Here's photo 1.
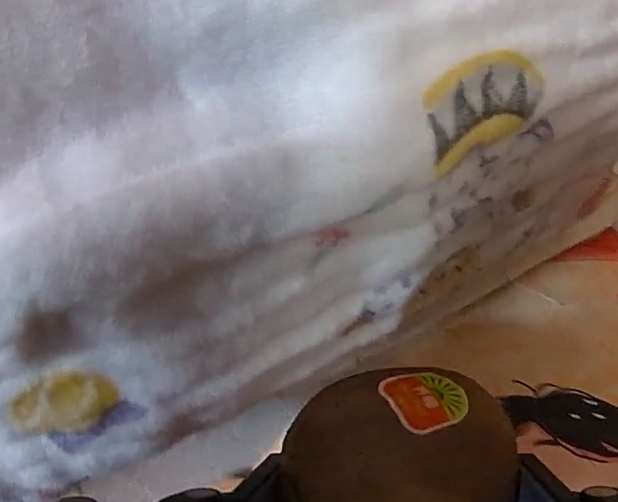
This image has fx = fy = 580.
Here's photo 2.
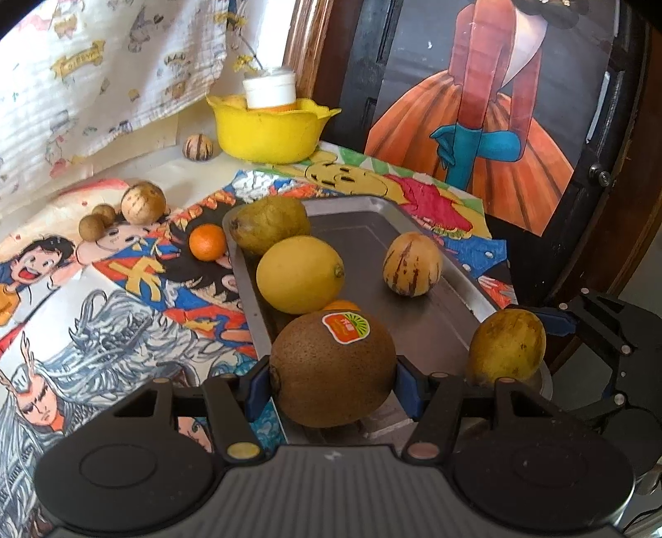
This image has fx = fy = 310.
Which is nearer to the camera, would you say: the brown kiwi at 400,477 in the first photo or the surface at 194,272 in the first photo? surface at 194,272 in the first photo
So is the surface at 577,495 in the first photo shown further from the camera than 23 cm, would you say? no
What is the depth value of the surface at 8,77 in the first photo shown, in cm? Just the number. 5.2
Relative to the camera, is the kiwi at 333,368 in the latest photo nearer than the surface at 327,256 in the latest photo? yes
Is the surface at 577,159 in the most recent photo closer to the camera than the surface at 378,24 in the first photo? no
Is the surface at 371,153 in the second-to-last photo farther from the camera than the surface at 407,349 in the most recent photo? no
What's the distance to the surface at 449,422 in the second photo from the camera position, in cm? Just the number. 6.8
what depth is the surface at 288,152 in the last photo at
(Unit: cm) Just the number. 43.6
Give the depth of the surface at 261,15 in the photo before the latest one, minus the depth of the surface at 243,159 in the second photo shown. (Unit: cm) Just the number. -37.4
